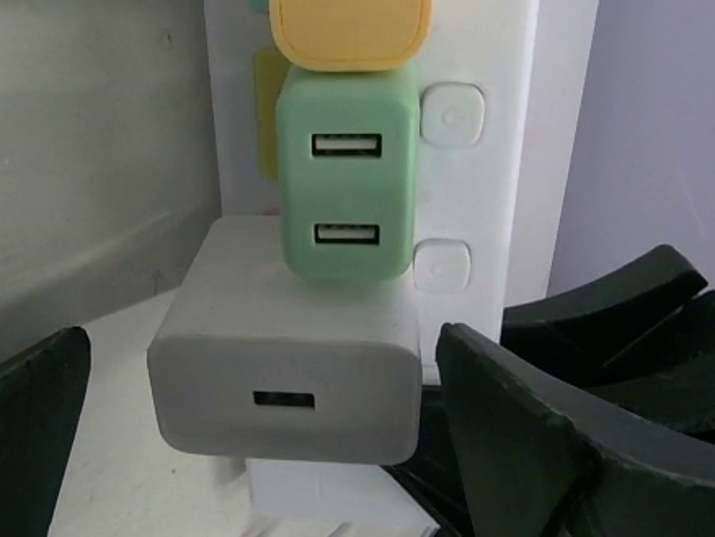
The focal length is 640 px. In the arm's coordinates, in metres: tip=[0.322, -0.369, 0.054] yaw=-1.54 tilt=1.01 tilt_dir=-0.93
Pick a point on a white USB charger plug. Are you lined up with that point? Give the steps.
White USB charger plug: at (286, 381)
Spot straight below the gripper: (140, 287)
Offset right in the image ≈ -0.016 m, after correcting for the viewing angle (in raw pixels, the point is right of the landing spot)
Offset up in the image ≈ 0.003 m
Image right, in the arm's axes = (cos(yaw), sin(yaw)) = (cos(-1.54), sin(-1.54)) = (0.031, -1.000)
Image up, in the arm's axes = (-sin(yaw), cos(yaw)) = (1.000, 0.031)
Move = offset right × image right + offset up × image up = -0.016 × (0.031, -1.000) + 0.003 × (1.000, 0.031) = (0.003, 0.016) m
Goal = tip + move = (0.322, -0.369) + (0.003, 0.016) = (0.325, -0.353) m
Length of the move = √(0.003² + 0.016²) = 0.016 m
Lined up (within 0.02 m)? 0.016 < 0.02, so yes
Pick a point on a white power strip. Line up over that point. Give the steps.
White power strip: at (485, 30)
Spot straight below the gripper: (140, 287)
Offset right in the image ≈ 0.042 m
Offset up in the image ≈ 0.068 m
Image right, in the arm's axes = (cos(yaw), sin(yaw)) = (cos(-1.54), sin(-1.54)) = (0.031, -1.000)
Image up, in the arm's axes = (-sin(yaw), cos(yaw)) = (1.000, 0.031)
Move = offset right × image right + offset up × image up = 0.042 × (0.031, -1.000) + 0.068 × (1.000, 0.031) = (0.069, -0.040) m
Goal = tip + move = (0.322, -0.369) + (0.069, -0.040) = (0.391, -0.409) m
Length of the move = √(0.069² + (-0.040)²) = 0.080 m
Already lined up (within 0.02 m)? 0.080 ≥ 0.02, so no
